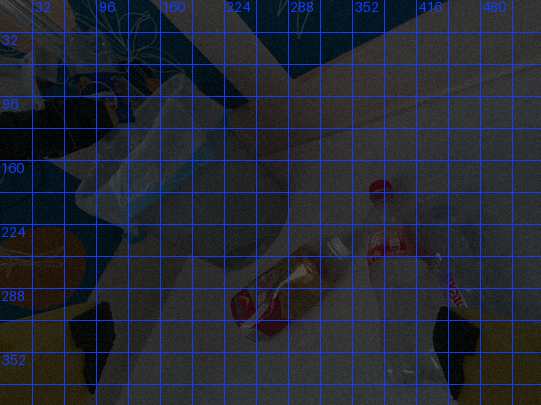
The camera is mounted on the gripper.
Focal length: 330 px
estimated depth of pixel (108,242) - 739 mm.
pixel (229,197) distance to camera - 521 mm.
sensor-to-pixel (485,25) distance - 425 mm.
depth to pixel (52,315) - 82 mm.
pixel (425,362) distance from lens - 291 mm.
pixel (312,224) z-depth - 549 mm.
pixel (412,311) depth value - 328 mm.
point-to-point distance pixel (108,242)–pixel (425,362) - 671 mm.
